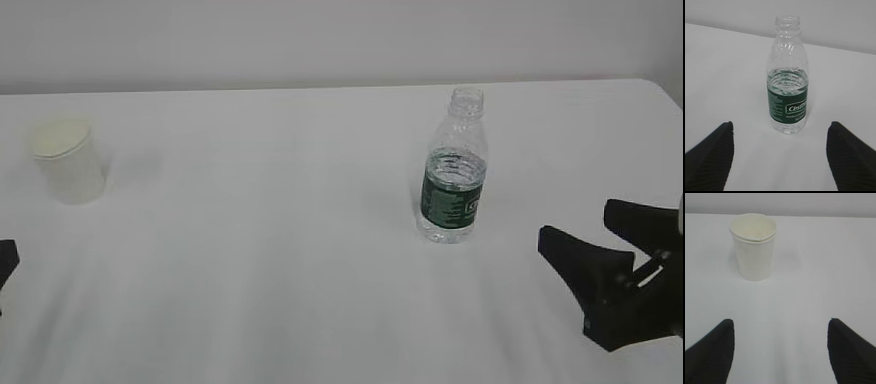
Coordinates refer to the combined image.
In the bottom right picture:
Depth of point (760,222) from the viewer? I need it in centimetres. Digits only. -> 30.8
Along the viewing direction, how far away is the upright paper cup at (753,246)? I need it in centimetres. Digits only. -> 26.4
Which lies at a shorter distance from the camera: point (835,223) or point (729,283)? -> point (729,283)
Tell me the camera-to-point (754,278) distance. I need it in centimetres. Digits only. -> 31.8
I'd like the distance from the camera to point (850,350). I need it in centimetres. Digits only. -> 8.8
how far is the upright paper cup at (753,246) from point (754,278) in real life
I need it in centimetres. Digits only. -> 6.8
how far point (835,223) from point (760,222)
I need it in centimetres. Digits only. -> 24.8
